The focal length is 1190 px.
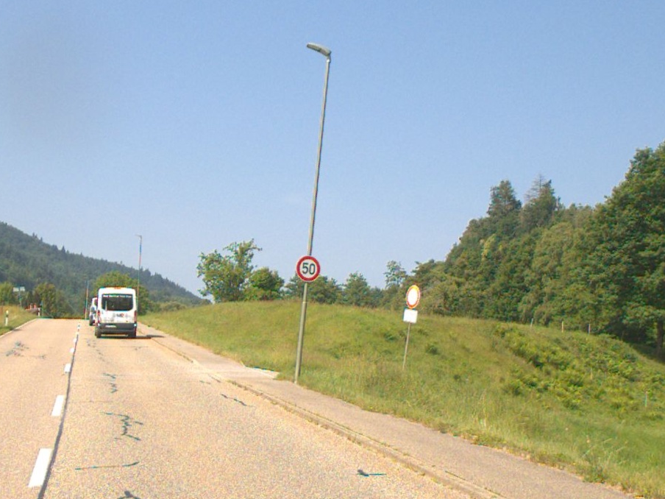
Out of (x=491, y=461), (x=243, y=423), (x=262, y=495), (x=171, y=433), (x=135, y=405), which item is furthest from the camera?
(x=135, y=405)

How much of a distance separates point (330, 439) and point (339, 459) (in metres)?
2.03

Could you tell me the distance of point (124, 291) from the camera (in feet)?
192

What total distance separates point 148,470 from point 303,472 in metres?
1.54

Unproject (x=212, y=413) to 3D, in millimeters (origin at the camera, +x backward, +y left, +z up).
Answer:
(-18563, 1879, -2461)

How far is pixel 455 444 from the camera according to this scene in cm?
1424

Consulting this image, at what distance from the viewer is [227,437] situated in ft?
49.2

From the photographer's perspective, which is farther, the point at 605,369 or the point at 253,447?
the point at 605,369

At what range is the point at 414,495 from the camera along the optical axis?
10.3 meters

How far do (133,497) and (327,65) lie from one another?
1994 centimetres

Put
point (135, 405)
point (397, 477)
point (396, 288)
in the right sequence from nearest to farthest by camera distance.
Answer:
1. point (397, 477)
2. point (135, 405)
3. point (396, 288)

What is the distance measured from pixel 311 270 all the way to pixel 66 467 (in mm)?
16713

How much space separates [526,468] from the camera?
1213cm

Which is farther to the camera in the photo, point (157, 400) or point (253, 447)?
point (157, 400)

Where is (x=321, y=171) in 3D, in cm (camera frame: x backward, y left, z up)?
(-2845, 29, 178)

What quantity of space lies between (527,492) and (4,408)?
424 inches

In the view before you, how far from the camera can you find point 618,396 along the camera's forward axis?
6975cm

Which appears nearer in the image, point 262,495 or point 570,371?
point 262,495

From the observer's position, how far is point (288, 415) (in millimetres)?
18493

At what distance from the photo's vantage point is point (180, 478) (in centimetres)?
1104

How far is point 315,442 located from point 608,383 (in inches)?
2501

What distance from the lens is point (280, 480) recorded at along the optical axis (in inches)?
439

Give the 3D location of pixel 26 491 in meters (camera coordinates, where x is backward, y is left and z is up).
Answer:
(-10.15, 2.67, -2.01)
